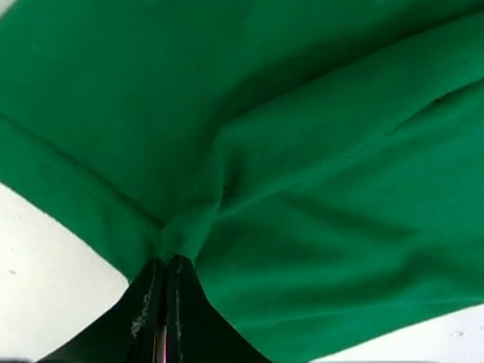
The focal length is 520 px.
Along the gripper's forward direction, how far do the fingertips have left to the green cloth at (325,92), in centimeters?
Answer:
Something like 2.7 centimeters.
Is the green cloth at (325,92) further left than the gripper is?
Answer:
No
